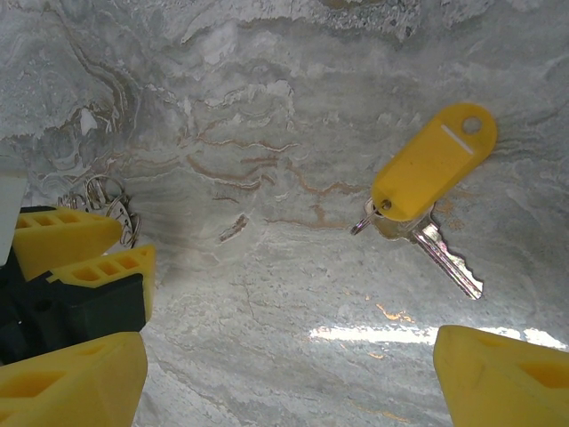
The gripper-frame vertical offset from the gripper line to the key @ (444, 253) comes out to 0.004 meters up.
Relative to the jaws, the side-to-side position of the key @ (444, 253) is 0.058 meters to the right.
Along the tool axis, the key @ (444, 253) sits beyond the tool tip by 0.040 meters.
